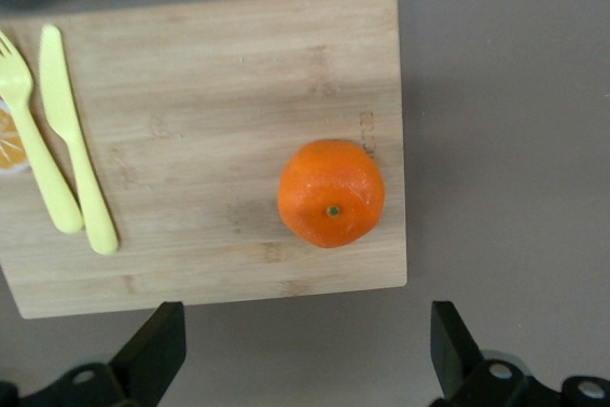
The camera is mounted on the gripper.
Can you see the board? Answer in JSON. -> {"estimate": true}
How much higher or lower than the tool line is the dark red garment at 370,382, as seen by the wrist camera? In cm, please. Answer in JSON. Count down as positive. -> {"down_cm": null}
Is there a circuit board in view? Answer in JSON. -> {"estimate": false}
